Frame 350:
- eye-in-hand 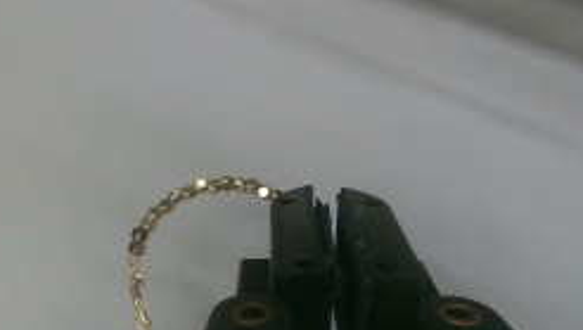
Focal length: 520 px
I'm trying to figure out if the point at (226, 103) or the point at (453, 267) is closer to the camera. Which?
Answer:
The point at (453, 267) is the nearer one.
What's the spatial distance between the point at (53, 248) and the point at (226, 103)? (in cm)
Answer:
roughly 7.4 cm
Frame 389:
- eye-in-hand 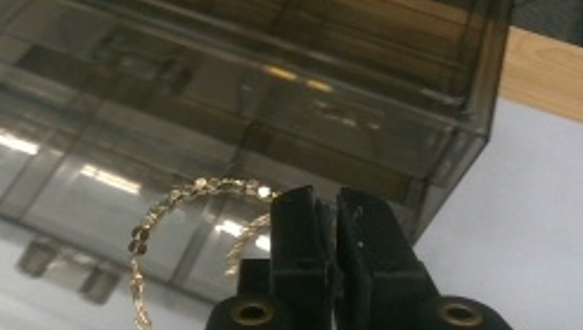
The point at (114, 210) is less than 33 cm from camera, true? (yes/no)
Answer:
yes
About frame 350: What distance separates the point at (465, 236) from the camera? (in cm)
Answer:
It's 15.9 cm away.
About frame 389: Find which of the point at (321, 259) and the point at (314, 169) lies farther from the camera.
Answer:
My answer is the point at (314, 169).
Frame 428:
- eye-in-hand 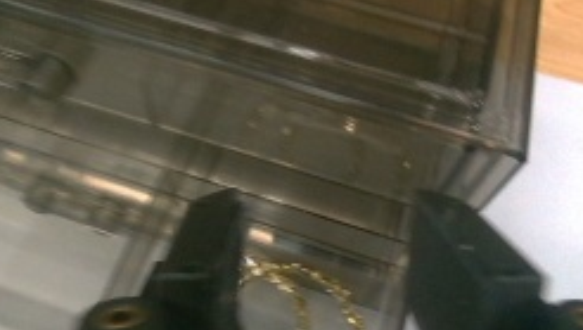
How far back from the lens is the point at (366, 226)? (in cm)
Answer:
The point at (366, 226) sits about 14.3 cm away.
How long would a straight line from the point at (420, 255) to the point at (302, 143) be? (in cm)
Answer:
Close to 4.2 cm.
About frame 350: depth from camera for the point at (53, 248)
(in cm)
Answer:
It's about 15.2 cm away.
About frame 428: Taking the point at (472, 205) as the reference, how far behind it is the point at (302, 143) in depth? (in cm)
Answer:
Approximately 2.5 cm.
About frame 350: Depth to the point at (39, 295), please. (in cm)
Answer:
The depth is 14.4 cm.
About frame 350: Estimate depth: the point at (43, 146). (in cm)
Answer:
The depth is 17.0 cm.
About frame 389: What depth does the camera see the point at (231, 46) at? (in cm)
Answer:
It's 17.0 cm away.
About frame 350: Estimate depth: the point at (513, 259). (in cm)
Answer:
It's roughly 15.5 cm from the lens.
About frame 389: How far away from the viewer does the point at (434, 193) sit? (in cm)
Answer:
That's 18.7 cm.
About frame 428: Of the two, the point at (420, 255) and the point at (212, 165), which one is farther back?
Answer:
the point at (212, 165)
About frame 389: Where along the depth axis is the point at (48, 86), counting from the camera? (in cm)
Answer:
Depth: 22.2 cm.
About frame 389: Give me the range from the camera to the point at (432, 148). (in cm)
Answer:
Looks like 17.0 cm.
